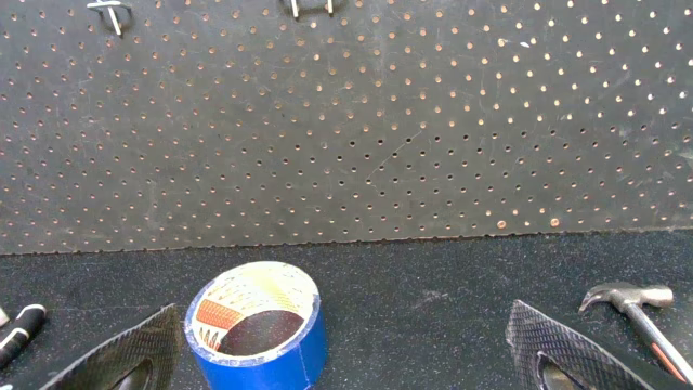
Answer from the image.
How far to the side of the end effector does the hammer at (626, 296) lie? (in centimetres)
21 right
Forward gap along the tool axis between gripper tips and the hammer at (626, 296)? (in centimetres) Number only.
13
Q: lateral offset of the blue tape roll at (283, 368) from the end effector's fingertips. (in centimetres)
4 left
Along the approach axis only, how far from the fingertips to the blue tape roll at (283, 368)? (in centimetres) Number only.
7
